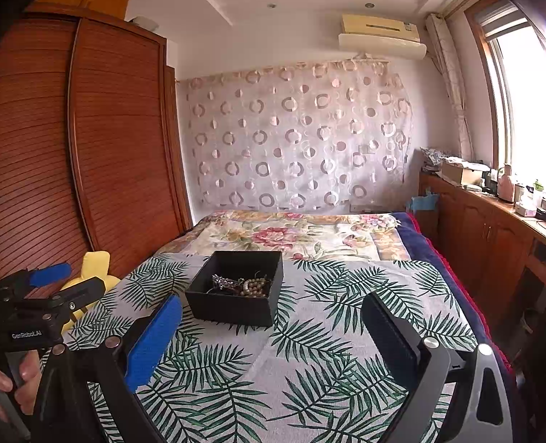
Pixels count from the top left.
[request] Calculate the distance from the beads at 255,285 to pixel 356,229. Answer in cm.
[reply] Approx. 105.6 centimetres
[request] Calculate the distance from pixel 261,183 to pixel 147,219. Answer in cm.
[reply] Approx. 131.0 centimetres
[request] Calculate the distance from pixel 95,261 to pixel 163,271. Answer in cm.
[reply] Approx. 32.7 centimetres
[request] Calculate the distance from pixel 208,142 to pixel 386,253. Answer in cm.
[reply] Approx. 199.5 centimetres
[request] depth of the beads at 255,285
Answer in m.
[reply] Approx. 0.348 metres
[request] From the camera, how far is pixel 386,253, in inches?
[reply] Approx. 37.5 inches
